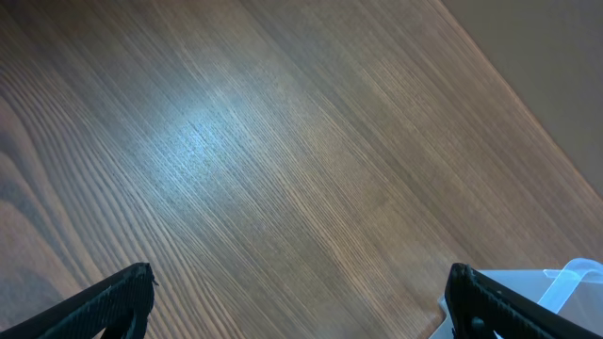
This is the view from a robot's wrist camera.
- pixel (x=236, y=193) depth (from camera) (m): 0.338
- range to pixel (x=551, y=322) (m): 0.060
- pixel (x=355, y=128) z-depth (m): 0.388
